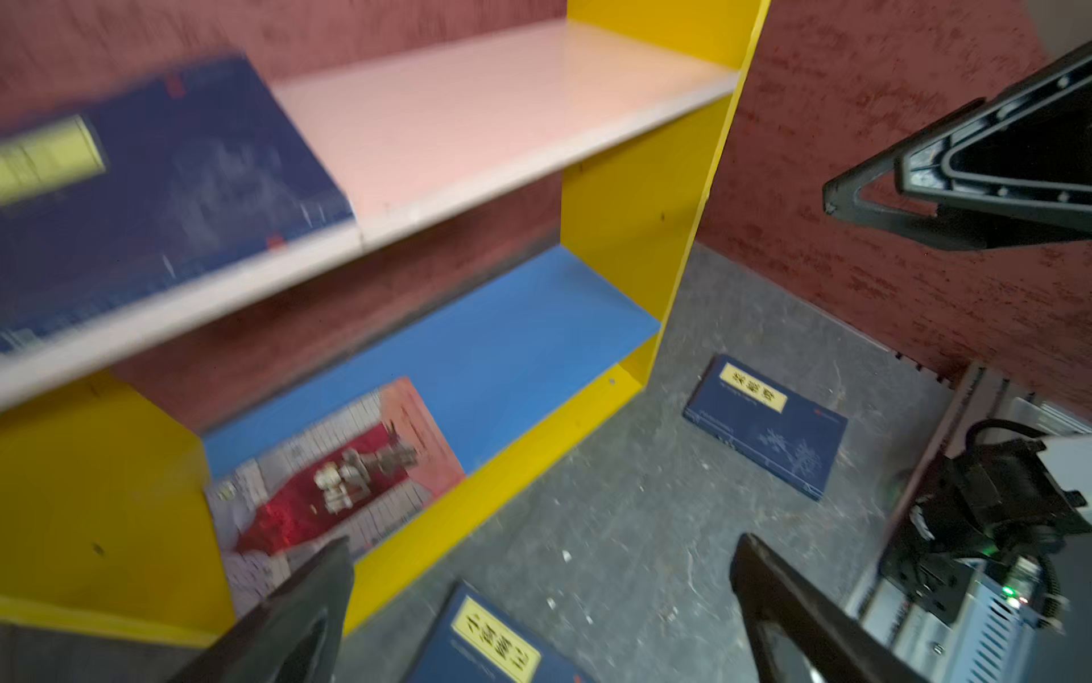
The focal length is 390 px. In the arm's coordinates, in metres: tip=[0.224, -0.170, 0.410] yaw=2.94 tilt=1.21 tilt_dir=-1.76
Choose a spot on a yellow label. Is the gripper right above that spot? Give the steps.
Yellow label: pixel (487, 634)
Going straight down, the gripper lands at: (553, 681)
Offset right in the picture ≈ -0.068 m
Offset up in the picture ≈ 0.035 m
Picture right, in the arm's axes = (cos(yaw), sin(yaw)) = (cos(2.94), sin(2.94)) = (-0.980, 0.200)
Picture up, in the arm's axes = (-sin(yaw), cos(yaw)) = (-0.200, -0.980)
Move = offset right × picture right + offset up × picture up = -0.068 × (-0.980, 0.200) + 0.035 × (-0.200, -0.980) = (0.060, -0.048) m
New position = tip + move = (0.224, -0.170) + (0.060, -0.048) = (0.284, -0.218) m
Distance to move = √(0.060² + (-0.048)²) = 0.077 m
Lined up (within 0.02 m)? 0.077 ≥ 0.02, so no
